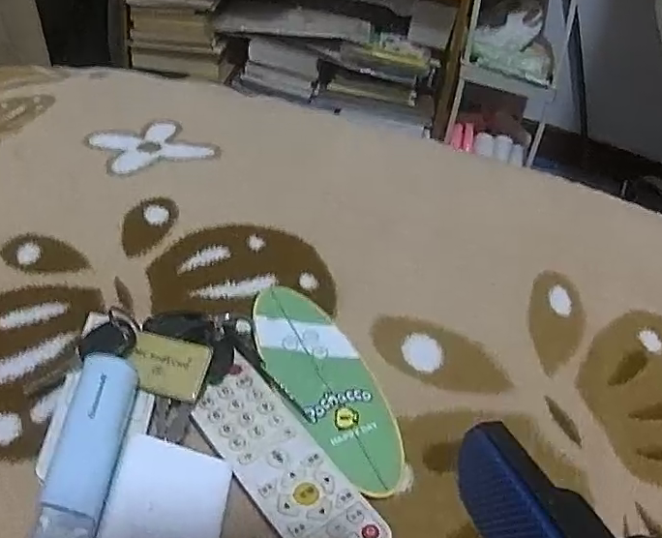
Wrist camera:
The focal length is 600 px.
**What distance is the surface at (385,108) from the camera at? Use inches. Number only.**
47.6

**depth of the remote at (286,483)
Use inches. Number only.**
10.4

**How far does the camera sit from the keys at (168,339)? Use inches. Number only.**
12.0

**Which is further into the scene, the surface at (353,326) or the blue tube at (87,449)?**
surface at (353,326)

**4 inches: is the white adapter at (165,512) farther than that from the camera?**
Yes.

**Which one is more in the foreground, the surface at (530,81) or the surface at (455,180)?**
surface at (455,180)

**Any idea how far the keys at (168,339) is from the blue tube at (87,449)? Use inches. Number only.**
3.2

**Distance of the surface at (520,269) from the lens? Use inches. Number only.**
16.9

